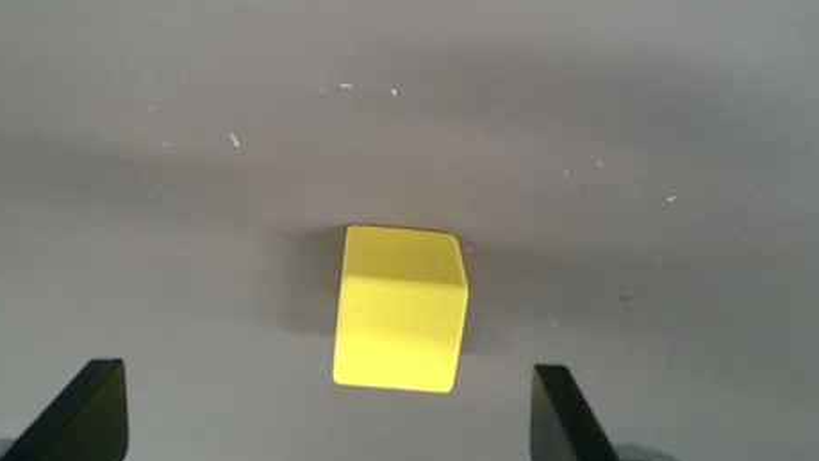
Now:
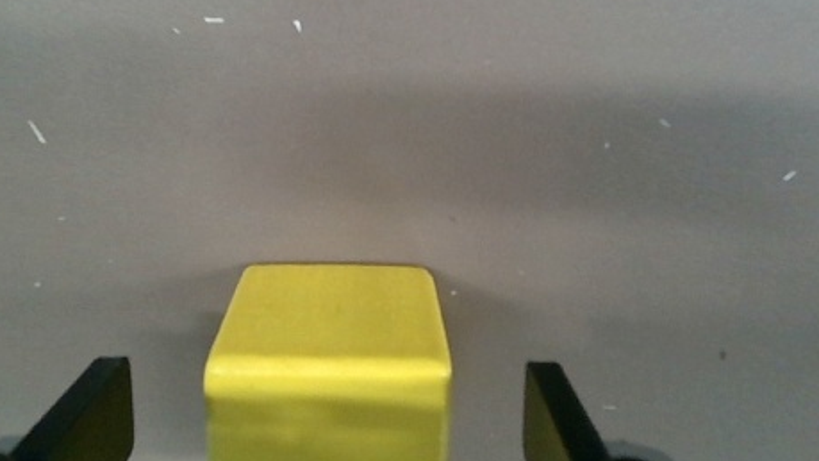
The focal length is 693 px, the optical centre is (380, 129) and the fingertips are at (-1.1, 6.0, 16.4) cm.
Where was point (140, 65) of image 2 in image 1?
[299, 106]
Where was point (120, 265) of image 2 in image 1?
[274, 220]
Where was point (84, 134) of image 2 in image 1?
[262, 142]
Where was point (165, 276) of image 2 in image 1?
[300, 228]
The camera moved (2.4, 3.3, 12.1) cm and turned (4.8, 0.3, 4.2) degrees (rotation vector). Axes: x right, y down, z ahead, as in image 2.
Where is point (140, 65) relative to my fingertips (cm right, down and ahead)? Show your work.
In image 1: (299, 106)
Lens distortion: small
With the camera's turn undone = (299, 106) rotated by (-4.8, -0.3, -4.2) degrees = (296, 170)
Parallax in x = 296 - 140 = 156 px
Pixels from centre = 296 - 380 = -84 px
Depth = (focal length · move right - pixels from centre · move ahead) / parallax = (693 · 2.4 - (-84) · 12.1) / 156 = (1663.2 - (-1016.4)) / 156 = 2679.6 / 156 = 17.2 cm
Right of the camera = (x - centre x) · depth / focal length = (140 - 380) · 17.2 / 693 = -6.0 cm
Down from the camera = (y - centre y) · depth / focal length = (65 - 129) · 17.2 / 693 = -1.6 cm
Offset = (right, down, depth) - fingertips = (-6.0, -1.6, 17.2) - (-1.1, 6.0, 16.4) = (-4.9, -7.6, 0.8) cm
Would closing now pinch that exact spot? no
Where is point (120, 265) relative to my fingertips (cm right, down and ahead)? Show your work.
In image 1: (274, 220)
Lens distortion: small
With the camera's turn undone = (274, 220) rotated by (-4.8, -0.3, -4.2) degrees = (278, 288)
Parallax in x = 278 - 120 = 158 px
Pixels from centre = 278 - 380 = -102 px
Depth = (focal length · move right - pixels from centre · move ahead) / parallax = (693 · 2.4 - (-102) · 12.1) / 158 = (1663.2 - (-1234.2)) / 158 = 2897.4 / 158 = 18.3 cm
Right of the camera = (x - centre x) · depth / focal length = (120 - 380) · 18.3 / 693 = -6.9 cm
Down from the camera = (y - centre y) · depth / focal length = (265 - 129) · 18.3 / 693 = 3.6 cm
Offset = (right, down, depth) - fingertips = (-6.9, 3.6, 18.3) - (-1.1, 6.0, 16.4) = (-5.8, -2.4, 1.9) cm
Would closing now pinch that exact spot? no
